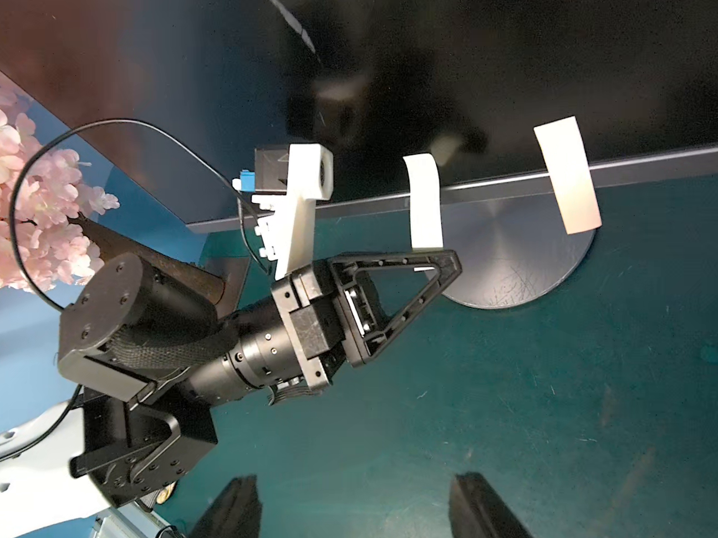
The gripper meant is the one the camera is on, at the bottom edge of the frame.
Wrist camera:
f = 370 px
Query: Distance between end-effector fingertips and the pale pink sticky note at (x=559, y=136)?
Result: 199 millimetres
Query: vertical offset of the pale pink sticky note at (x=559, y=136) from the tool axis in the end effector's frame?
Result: up: 68 millimetres
